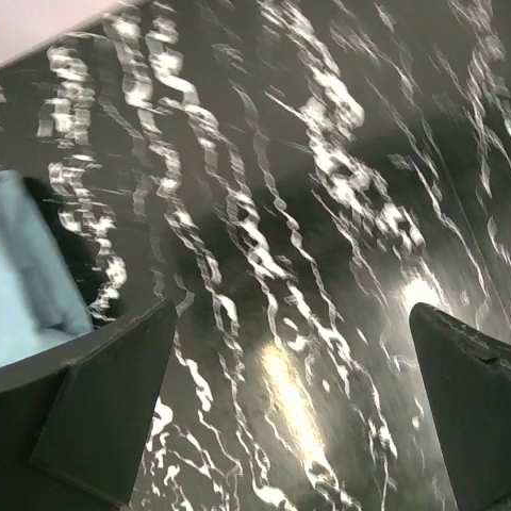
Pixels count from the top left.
Q1. Tell the distance of the fingers tips to the cloth at column 20, row 306. Reply in plain English.
A1. Measured at the fingertips, my distance to the cloth at column 20, row 306 is 0.366 metres.

